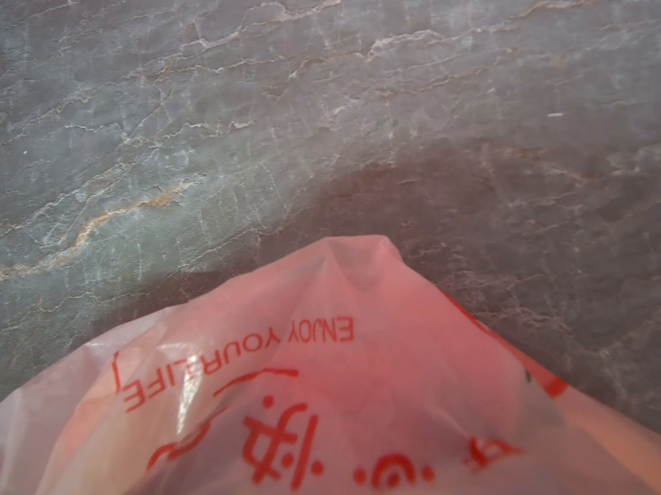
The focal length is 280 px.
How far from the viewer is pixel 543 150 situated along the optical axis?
0.129m

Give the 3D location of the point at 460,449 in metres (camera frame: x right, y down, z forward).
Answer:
(0.033, 0.048, 0.070)

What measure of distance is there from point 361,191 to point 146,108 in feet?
0.530

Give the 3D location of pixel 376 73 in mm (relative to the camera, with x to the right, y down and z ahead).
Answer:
(27, -93, 156)

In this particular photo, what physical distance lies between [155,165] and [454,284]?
19.3cm

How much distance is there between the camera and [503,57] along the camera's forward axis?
5.50 inches

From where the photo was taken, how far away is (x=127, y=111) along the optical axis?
0.197m

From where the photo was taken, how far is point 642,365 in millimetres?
110

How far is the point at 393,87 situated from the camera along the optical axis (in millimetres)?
152

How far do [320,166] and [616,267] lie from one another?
5.72 inches

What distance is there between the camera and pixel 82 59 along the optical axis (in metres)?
0.215

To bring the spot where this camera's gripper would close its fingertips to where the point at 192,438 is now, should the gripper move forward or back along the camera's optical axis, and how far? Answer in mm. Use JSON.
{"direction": "back", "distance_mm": 24}

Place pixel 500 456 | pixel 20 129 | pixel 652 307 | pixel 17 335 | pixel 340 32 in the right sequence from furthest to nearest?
pixel 20 129 > pixel 17 335 > pixel 340 32 > pixel 652 307 > pixel 500 456

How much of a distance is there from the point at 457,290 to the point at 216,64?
7.73 inches

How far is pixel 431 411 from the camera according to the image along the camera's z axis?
0.071 meters

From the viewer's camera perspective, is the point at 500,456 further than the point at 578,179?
No

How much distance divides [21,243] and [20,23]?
0.183 m

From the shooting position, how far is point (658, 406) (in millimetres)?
107

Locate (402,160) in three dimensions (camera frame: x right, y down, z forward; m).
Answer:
(0.038, -0.043, 0.145)

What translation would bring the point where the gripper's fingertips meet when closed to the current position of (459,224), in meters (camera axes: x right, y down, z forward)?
(0.061, -0.059, 0.039)

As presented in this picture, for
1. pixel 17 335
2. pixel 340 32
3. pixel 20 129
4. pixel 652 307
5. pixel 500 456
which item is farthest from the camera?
pixel 20 129

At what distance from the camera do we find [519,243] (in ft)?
0.417

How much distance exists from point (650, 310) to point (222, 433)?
16.8cm

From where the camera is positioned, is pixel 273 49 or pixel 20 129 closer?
pixel 273 49

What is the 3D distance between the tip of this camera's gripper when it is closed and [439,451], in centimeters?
3.9

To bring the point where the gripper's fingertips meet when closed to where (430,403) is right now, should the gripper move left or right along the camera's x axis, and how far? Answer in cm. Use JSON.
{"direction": "right", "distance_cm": 2.4}

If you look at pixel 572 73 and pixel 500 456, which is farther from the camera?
pixel 572 73
